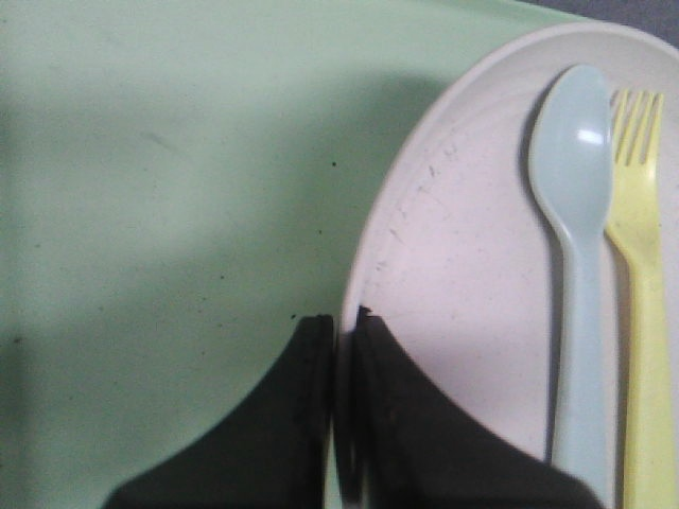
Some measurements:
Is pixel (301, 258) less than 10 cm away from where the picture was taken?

no

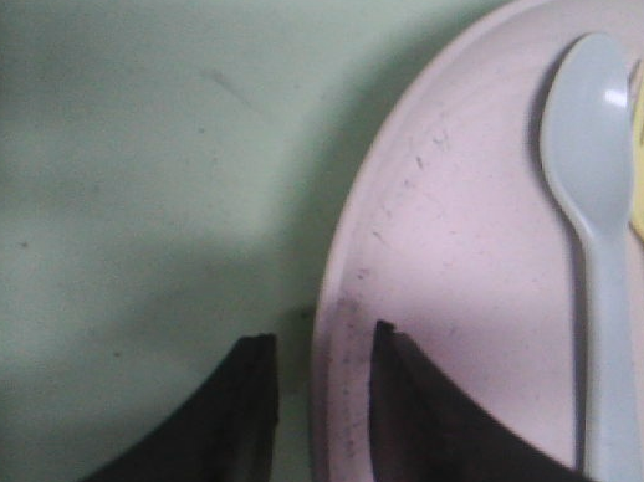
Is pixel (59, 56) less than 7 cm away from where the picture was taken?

no

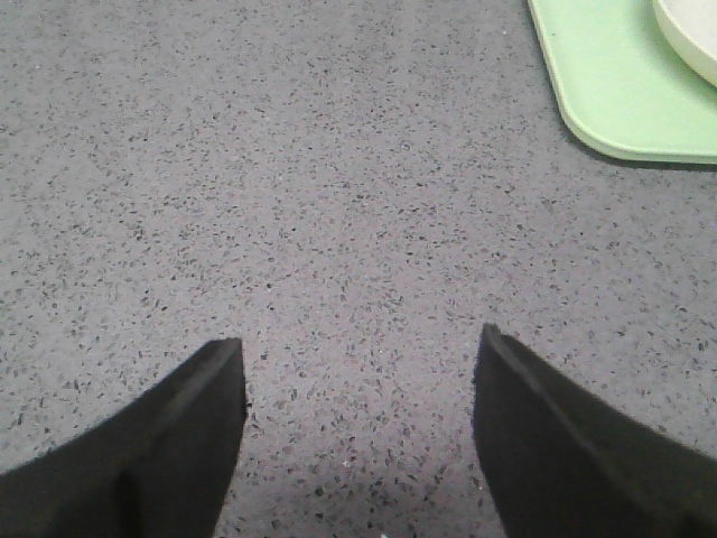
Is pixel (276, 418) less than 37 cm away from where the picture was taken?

yes

